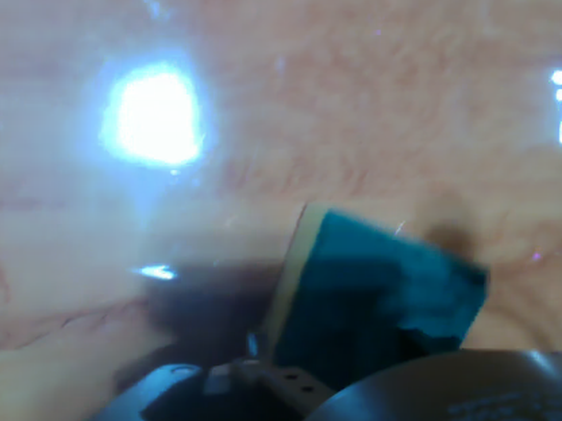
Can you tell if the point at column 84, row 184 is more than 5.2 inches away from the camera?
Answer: Yes
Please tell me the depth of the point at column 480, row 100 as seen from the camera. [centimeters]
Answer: About 27.0 centimeters
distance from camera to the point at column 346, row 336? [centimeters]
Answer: About 22.0 centimeters
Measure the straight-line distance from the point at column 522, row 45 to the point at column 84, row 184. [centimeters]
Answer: About 19.5 centimeters
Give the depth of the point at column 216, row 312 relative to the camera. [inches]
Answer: About 9.9 inches
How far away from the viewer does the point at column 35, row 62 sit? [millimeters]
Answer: About 235 millimeters
